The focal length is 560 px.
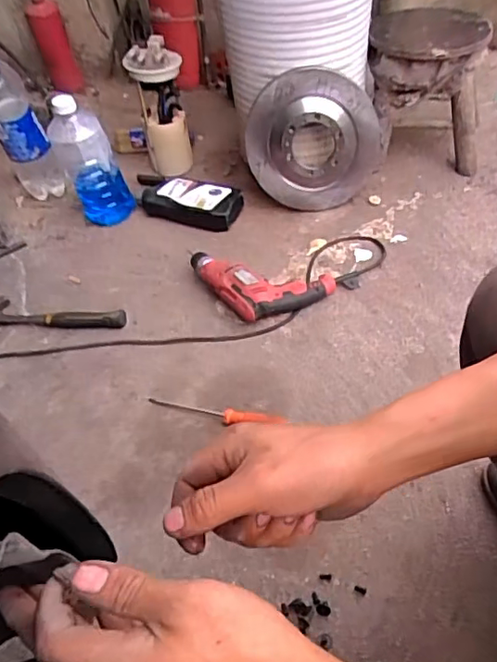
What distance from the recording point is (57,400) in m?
1.051

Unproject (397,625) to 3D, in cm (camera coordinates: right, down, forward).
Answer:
(19.2, 38.2, 66.8)

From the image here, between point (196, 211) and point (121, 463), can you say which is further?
point (196, 211)

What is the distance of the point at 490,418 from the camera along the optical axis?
1.027ft

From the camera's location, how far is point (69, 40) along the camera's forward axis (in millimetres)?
1849

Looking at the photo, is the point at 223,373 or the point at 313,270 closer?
the point at 223,373

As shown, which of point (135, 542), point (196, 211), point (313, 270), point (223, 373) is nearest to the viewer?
point (135, 542)

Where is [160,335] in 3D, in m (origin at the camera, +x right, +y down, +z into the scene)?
(-0.159, 0.018, 1.114)

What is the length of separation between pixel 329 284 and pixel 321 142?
409 mm

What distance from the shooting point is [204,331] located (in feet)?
3.670

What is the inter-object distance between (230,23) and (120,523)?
41.58 inches

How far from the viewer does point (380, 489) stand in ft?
1.064

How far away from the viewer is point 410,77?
1244mm

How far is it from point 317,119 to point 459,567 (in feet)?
3.132

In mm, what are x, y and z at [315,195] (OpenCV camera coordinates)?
(164, -300, 1326)

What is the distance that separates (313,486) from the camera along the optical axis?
0.997 feet

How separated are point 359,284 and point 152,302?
41.5 cm

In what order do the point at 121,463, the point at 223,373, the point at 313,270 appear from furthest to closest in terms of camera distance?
the point at 313,270 → the point at 223,373 → the point at 121,463

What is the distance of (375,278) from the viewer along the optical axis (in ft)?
3.750

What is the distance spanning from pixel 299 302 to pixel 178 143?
615mm

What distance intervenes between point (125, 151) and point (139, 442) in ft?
3.119

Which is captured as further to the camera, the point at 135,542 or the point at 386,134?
the point at 386,134

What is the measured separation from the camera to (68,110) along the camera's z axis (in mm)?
1215
